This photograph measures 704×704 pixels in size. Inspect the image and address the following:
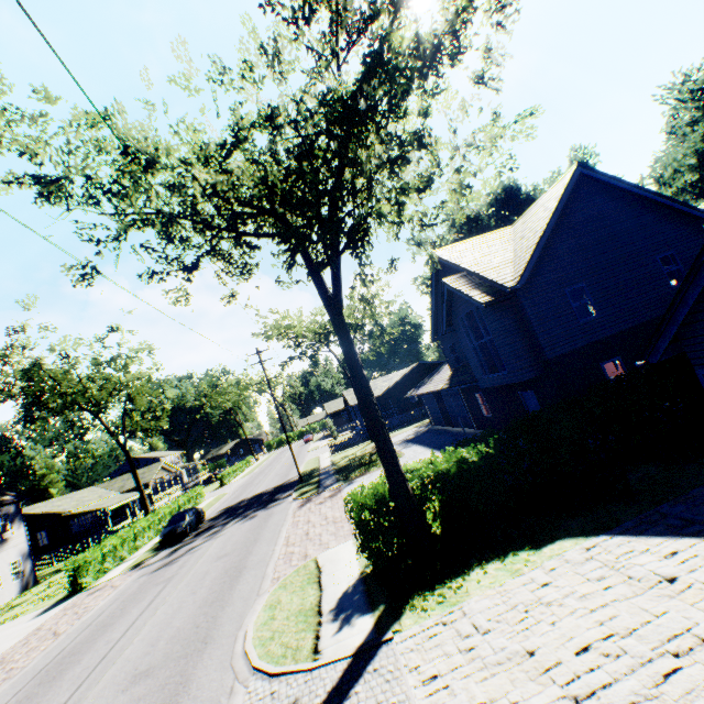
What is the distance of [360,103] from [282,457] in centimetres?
6393

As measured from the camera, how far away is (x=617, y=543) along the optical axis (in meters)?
7.42

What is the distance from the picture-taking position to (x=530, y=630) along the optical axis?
6059 mm

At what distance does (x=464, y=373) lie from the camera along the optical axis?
70.9 feet

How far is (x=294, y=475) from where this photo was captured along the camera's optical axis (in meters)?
35.3

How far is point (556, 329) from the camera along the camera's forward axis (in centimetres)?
1516

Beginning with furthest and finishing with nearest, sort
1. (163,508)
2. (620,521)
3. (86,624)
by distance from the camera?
(163,508)
(86,624)
(620,521)

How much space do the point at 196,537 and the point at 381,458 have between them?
2004 cm

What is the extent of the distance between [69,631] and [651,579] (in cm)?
2029

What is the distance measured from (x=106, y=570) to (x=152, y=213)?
77.7 ft

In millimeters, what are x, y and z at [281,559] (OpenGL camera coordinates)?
(-2757, -8058, -13680)

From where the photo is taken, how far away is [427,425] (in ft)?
116

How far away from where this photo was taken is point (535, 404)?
17.0m

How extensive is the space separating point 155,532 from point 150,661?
23082 mm

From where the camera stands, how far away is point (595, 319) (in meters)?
15.4

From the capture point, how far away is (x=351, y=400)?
46.3 meters

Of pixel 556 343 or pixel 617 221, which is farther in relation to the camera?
pixel 617 221

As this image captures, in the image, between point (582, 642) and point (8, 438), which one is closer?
point (582, 642)

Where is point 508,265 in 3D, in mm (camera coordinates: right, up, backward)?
(7508, 4136, -16859)

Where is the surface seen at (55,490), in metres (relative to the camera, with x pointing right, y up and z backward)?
(-53.61, -24.97, -63.66)

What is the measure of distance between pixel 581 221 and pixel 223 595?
69.9ft

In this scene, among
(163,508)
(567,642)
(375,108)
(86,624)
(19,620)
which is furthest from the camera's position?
(163,508)

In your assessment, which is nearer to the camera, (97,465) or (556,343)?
(556,343)
